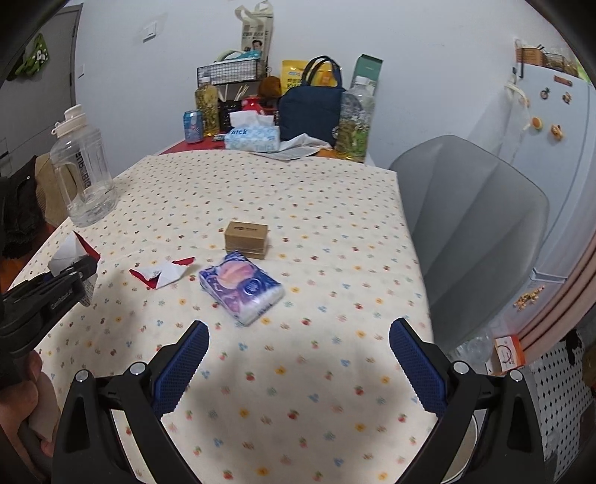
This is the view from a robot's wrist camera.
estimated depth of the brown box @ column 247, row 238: 9.5 inches.
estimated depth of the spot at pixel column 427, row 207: 21.2 inches.
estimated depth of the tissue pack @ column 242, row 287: 8.0 inches.
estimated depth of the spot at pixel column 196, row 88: 30.1 inches.
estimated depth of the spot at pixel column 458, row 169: 18.0 inches.
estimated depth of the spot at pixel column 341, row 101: 20.1 inches.
